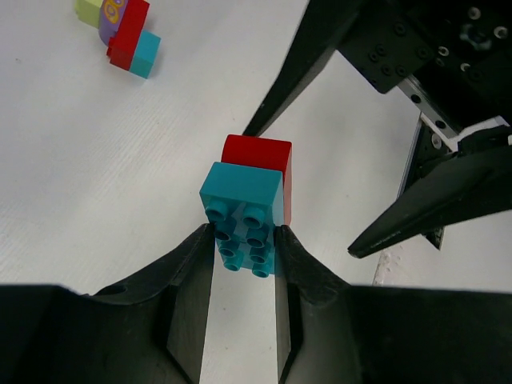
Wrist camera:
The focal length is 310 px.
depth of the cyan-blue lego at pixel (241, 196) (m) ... 0.12
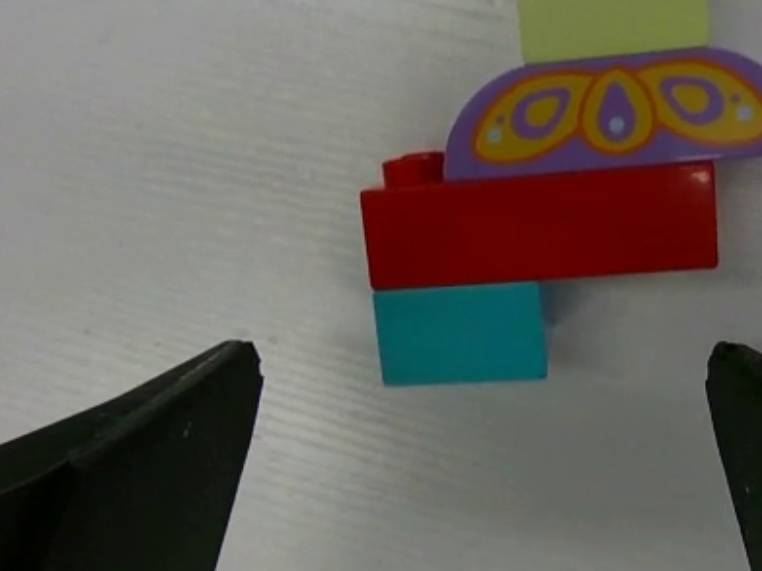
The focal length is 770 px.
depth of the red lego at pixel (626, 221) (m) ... 0.14
